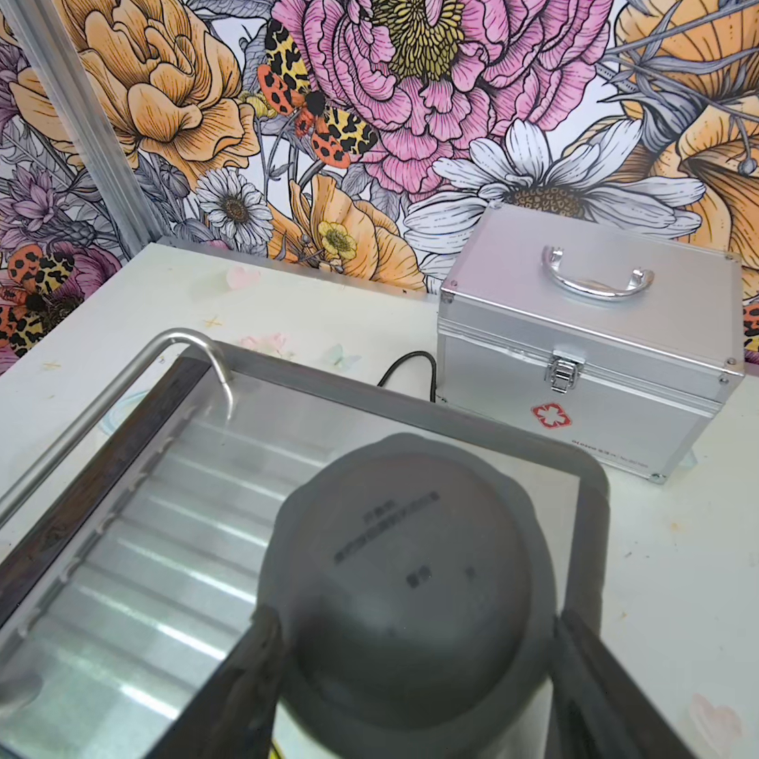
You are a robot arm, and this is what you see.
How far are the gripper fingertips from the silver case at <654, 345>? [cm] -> ~35.3 centimeters.
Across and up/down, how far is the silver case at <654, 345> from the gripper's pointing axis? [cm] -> Right: 19.4 centimeters, then down: 6.6 centimeters.
